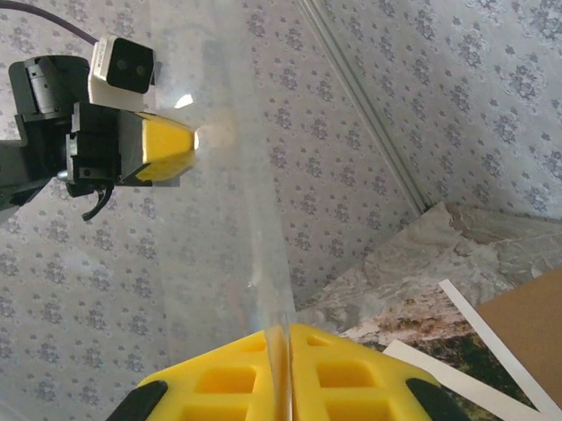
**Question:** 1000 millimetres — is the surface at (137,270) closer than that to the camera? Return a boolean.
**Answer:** True

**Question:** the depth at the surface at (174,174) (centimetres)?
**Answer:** 30.8 centimetres.

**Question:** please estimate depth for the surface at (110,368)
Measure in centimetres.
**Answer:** 75.7 centimetres.

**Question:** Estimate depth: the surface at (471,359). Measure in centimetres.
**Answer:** 41.8 centimetres.

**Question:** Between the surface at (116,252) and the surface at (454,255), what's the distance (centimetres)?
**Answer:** 64.9 centimetres.

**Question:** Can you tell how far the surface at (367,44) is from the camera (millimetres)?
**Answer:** 693 millimetres.

